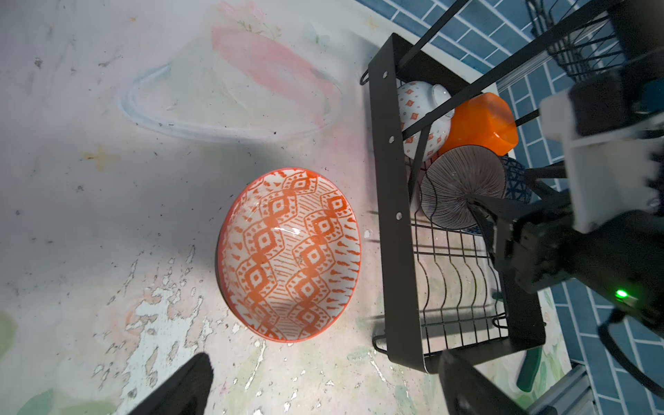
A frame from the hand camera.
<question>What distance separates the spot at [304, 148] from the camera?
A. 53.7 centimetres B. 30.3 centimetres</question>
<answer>B.</answer>
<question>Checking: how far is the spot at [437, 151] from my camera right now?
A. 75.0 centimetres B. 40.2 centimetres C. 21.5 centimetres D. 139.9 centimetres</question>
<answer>B.</answer>
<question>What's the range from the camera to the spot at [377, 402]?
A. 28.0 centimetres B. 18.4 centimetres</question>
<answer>A.</answer>
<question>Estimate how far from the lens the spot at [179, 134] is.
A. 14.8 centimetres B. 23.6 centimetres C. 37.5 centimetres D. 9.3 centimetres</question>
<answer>B.</answer>
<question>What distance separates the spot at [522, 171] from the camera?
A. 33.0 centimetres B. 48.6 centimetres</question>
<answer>A.</answer>
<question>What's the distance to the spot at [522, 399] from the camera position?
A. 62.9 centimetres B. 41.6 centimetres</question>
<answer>B.</answer>
